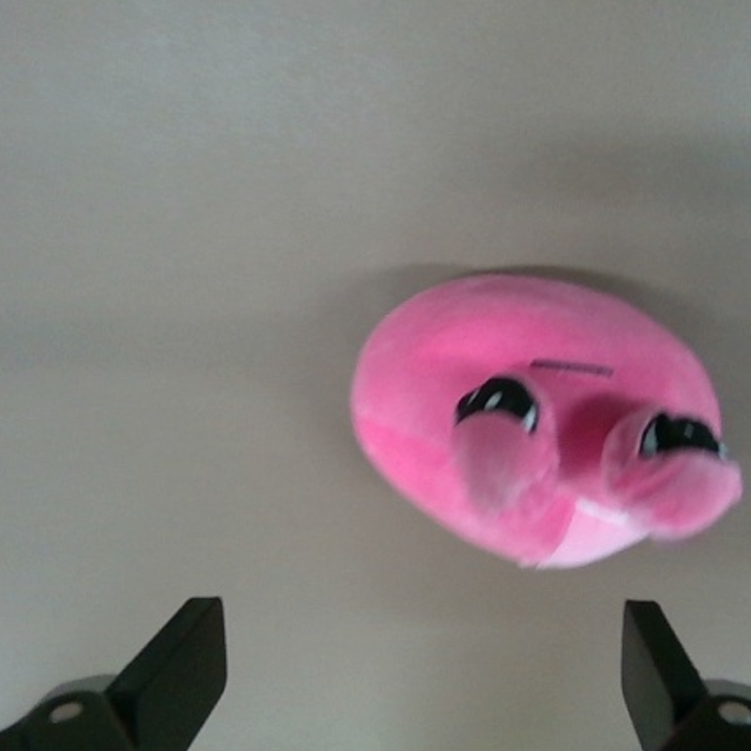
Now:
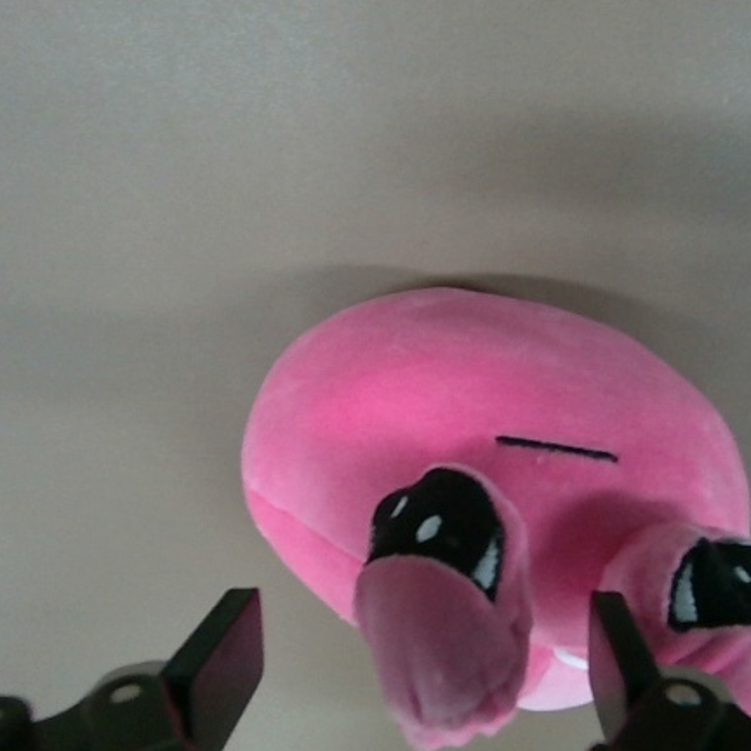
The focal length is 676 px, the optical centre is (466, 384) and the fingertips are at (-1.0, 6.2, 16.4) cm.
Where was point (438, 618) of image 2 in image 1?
[501, 442]
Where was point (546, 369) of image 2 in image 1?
[563, 318]
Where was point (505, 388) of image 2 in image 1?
[535, 331]
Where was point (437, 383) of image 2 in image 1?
[490, 330]
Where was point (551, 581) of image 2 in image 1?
[571, 450]
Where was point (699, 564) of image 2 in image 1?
[660, 422]
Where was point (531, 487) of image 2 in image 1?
[554, 390]
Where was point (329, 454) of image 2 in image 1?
[419, 382]
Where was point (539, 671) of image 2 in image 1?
[567, 519]
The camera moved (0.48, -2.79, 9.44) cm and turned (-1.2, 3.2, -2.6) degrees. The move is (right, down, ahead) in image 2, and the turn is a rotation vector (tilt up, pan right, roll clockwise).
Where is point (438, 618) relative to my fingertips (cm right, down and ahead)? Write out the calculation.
Match in image 1: (501, 442)
Lens distortion: small
With the camera's turn undone = (501, 442) rotated by (1.2, -3.2, 2.6) degrees = (461, 428)
Parallax in y = 428 - 618 = -190 px
Pixels from centre = 428 - 384 = 44 px
Depth = (focal length · move down - pixels from centre · move ahead) / parallax = (676 · (-2.79) - 44 · 9.44) / (-190) = (-1886.04 - 415.36) / (-190) = -2301.4 / (-190) = 12.1 cm
Right of the camera = (x - centre x) · depth / focal length = (438 - 466) · 12.1 / 676 = -0.5 cm
Down from the camera = (y - centre y) · depth / focal length = (618 - 384) · 12.1 / 676 = 4.2 cm
From the fingertips = (right, down, depth) - fingertips = (-0.5, 4.2, 12.1) - (-1.0, 6.2, 16.4) = (0.5, -2.0, -4.3) cm
Between the fingers? no
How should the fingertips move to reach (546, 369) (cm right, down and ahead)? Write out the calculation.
Match in image 1: (563, 318)
Lens distortion: small
With the camera's turn undone = (563, 318) rotated by (1.2, -3.2, 2.6) degrees = (528, 308)
Parallax in y = 308 - 369 = -61 px
Pixels from centre = 308 - 384 = -76 px
Depth = (focal length · move down - pixels from centre · move ahead) / parallax = (676 · (-2.79) - (-76) · 9.44) / (-61) = (-1886.04 - (-717.44)) / (-61) = -1168.6 / (-61) = 19.2 cm
Right of the camera = (x - centre x) · depth / focal length = (546 - 466) · 19.2 / 676 = 2.3 cm
Down from the camera = (y - centre y) · depth / focal length = (369 - 384) · 19.2 / 676 = -0.4 cm
From the fingertips = (right, down, depth) - fingertips = (2.3, -0.4, 19.2) - (-1.0, 6.2, 16.4) = (3.3, -6.6, 2.8) cm
Between the fingers? no
